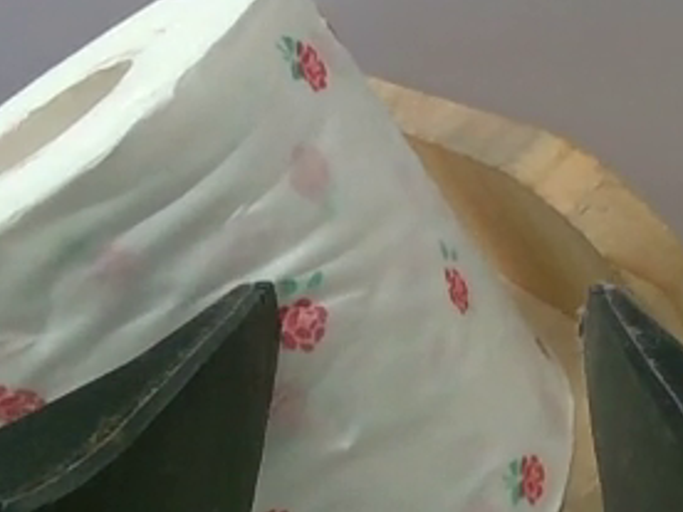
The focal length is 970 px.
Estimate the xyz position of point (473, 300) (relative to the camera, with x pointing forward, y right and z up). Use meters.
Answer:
(0.175, 0.024, -0.008)

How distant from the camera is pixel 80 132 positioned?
14.5 cm

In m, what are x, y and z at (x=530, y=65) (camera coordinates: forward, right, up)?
(0.352, 0.070, 0.071)

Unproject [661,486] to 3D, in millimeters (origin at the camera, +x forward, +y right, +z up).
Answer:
(88, 30, -21)

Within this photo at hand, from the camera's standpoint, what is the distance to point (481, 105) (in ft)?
1.209

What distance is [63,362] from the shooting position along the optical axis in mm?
141

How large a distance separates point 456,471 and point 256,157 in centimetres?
7.0

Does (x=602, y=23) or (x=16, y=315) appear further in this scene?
(x=602, y=23)

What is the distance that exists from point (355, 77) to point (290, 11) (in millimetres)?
18

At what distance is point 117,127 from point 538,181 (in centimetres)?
9.9

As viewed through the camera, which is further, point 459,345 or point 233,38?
point 459,345

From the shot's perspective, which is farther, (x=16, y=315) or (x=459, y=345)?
(x=459, y=345)

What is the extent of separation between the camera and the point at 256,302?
0.140 m

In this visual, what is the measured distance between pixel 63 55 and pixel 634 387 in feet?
1.172

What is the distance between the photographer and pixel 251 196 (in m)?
0.142

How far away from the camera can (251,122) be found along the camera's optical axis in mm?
140

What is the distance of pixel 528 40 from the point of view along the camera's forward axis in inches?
13.65

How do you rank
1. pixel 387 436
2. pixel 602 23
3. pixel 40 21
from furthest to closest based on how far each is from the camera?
pixel 40 21 → pixel 602 23 → pixel 387 436

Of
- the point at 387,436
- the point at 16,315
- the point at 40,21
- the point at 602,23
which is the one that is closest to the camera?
the point at 16,315

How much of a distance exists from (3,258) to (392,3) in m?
0.248

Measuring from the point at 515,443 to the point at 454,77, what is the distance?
21.1cm

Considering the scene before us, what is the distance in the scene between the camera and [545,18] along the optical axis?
33.9 cm

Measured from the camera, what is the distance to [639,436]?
0.321 feet
